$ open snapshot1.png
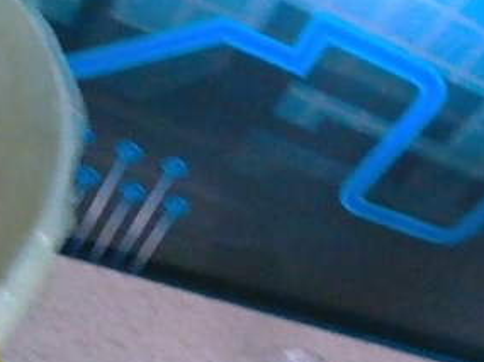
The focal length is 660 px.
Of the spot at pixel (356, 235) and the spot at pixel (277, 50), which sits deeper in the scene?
the spot at pixel (356, 235)
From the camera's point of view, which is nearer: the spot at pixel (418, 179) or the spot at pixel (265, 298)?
the spot at pixel (418, 179)
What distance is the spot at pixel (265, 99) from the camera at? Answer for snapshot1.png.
about 0.466 meters
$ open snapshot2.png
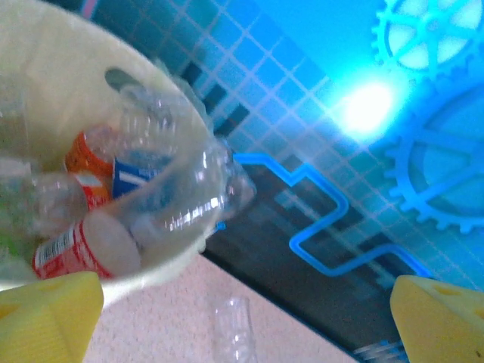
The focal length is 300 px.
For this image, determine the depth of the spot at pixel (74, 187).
about 0.248 meters
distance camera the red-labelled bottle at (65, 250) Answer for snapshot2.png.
about 0.198 meters
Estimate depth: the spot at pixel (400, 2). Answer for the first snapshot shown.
about 0.406 meters
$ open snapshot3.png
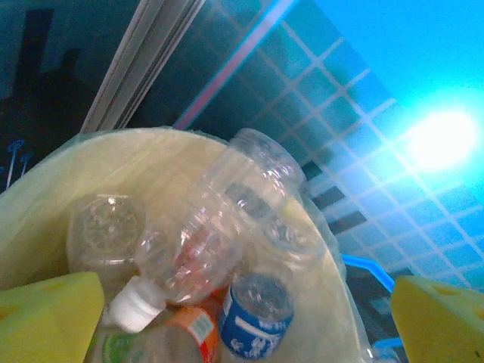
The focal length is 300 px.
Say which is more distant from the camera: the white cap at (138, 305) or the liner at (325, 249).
the liner
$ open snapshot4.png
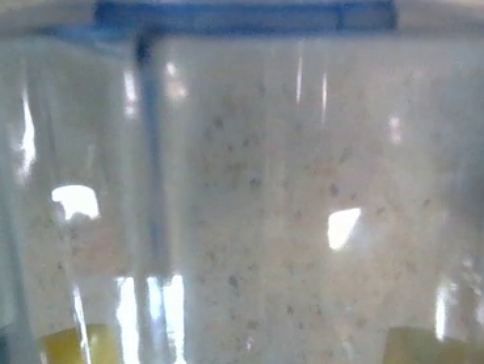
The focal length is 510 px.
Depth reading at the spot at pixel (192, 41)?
about 0.145 meters
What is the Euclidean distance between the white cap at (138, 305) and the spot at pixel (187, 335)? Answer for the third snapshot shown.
about 0.053 meters
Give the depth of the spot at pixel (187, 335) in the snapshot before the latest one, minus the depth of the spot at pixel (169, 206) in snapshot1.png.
-0.322 meters
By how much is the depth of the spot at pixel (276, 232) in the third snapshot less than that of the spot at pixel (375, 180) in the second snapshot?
0.153 meters
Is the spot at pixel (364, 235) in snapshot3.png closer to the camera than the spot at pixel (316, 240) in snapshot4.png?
no
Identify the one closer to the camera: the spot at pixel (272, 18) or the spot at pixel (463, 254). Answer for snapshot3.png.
the spot at pixel (272, 18)
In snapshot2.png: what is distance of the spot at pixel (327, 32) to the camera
about 0.345 meters
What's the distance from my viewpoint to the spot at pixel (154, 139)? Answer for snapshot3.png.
about 0.211 meters
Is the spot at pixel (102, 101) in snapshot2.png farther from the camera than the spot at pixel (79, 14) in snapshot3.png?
yes
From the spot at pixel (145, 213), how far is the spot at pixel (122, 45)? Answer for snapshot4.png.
about 0.049 meters
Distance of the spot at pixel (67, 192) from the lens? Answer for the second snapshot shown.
about 0.237 meters
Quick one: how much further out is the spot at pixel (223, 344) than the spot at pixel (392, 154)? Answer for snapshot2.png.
about 0.088 meters
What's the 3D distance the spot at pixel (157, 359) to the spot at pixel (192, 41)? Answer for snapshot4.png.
about 0.094 meters
